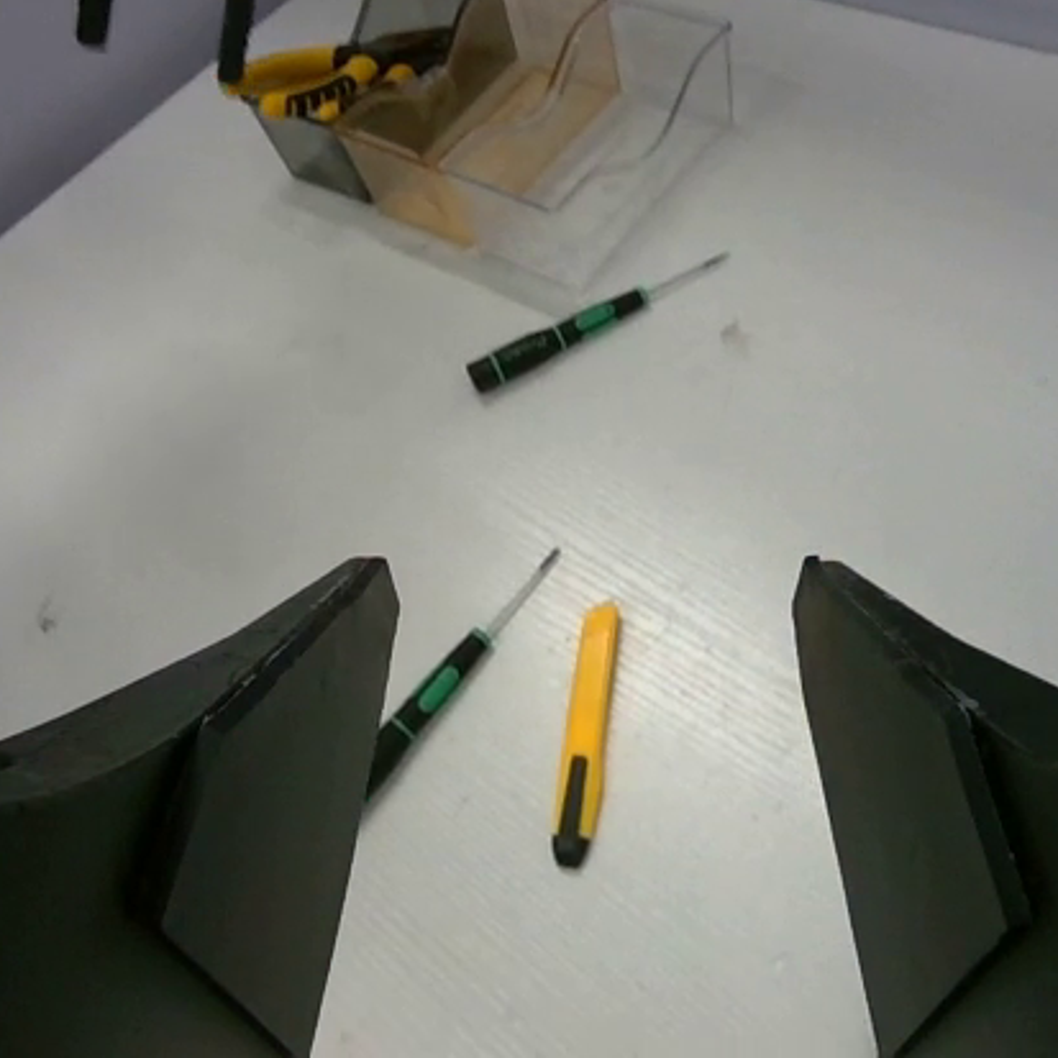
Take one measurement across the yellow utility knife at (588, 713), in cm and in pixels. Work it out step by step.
Physical size ≈ 10.1 cm
Opposite edges: (572, 868), (600, 603)
Apparent size = √((600 - 572)² + (868 - 603)²) = 266 px
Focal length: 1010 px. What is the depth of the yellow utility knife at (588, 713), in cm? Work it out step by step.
Distance = focal length · physical size / apparent size = 1010 · 10.1 / 266 = 38.3 cm
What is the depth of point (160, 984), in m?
0.07
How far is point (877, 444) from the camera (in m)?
0.44
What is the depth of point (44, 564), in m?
0.49
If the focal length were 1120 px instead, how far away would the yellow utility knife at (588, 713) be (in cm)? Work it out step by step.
Distance = focal length · physical size / apparent size = 1120 · 10.1 / 266 = 42.5 cm
